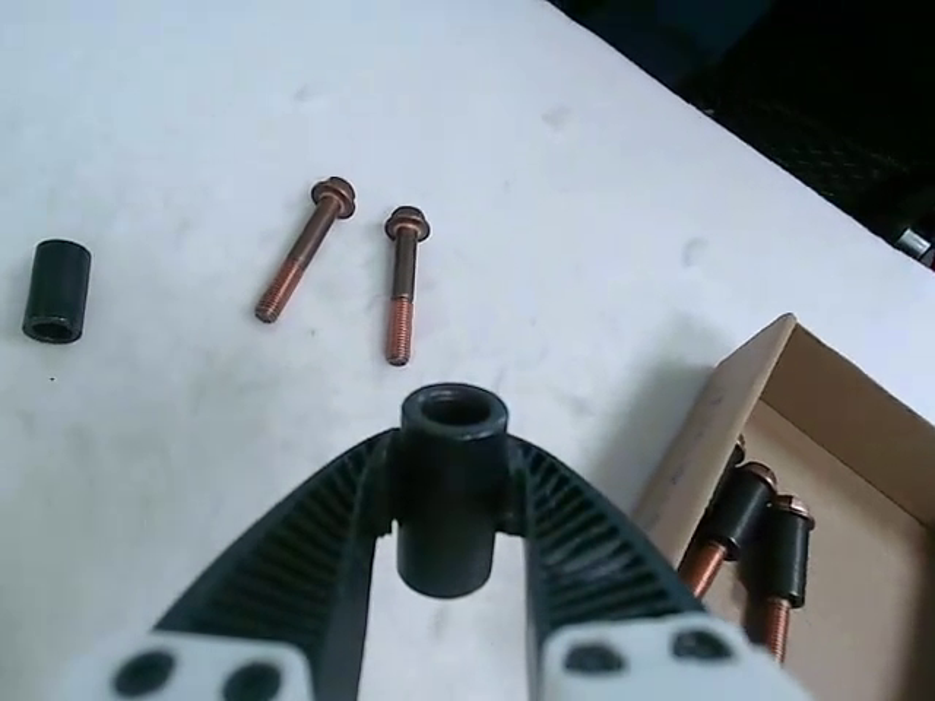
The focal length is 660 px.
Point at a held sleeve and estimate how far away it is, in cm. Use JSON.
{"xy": [455, 517], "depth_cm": 12.1}
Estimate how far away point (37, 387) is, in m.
0.226
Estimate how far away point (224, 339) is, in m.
0.258
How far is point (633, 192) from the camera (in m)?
0.393
